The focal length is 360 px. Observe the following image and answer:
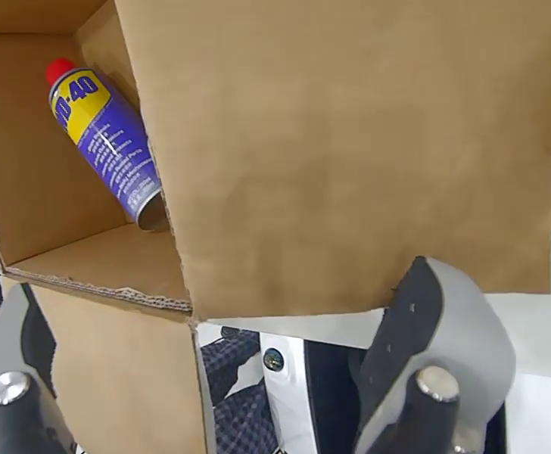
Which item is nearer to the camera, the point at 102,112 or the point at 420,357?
the point at 420,357

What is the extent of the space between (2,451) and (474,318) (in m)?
0.103

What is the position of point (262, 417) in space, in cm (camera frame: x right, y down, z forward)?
(-3.1, 40.8, 74.0)

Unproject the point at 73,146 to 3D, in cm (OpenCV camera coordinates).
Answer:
(-23.7, -9.5, 40.2)

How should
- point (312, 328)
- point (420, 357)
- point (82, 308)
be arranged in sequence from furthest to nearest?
point (312, 328), point (82, 308), point (420, 357)

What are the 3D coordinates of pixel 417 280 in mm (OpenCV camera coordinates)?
(37, 14, 100)

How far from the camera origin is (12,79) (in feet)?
1.168

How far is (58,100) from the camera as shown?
0.321 m

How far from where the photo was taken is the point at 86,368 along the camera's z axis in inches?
8.04

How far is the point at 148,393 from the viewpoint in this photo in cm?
16.7

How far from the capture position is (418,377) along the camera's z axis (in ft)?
0.246

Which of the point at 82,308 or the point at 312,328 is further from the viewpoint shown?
the point at 312,328

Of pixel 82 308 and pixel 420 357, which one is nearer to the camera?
pixel 420 357

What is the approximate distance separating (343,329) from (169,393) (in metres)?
0.176

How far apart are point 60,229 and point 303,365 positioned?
0.474m

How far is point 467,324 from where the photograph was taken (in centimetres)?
8.3

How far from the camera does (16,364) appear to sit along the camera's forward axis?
0.076 meters

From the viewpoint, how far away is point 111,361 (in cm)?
18.3

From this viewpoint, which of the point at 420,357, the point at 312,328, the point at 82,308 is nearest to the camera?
the point at 420,357

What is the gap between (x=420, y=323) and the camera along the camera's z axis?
0.088 meters

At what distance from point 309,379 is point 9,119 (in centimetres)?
59.9

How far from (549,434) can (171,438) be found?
1.678ft
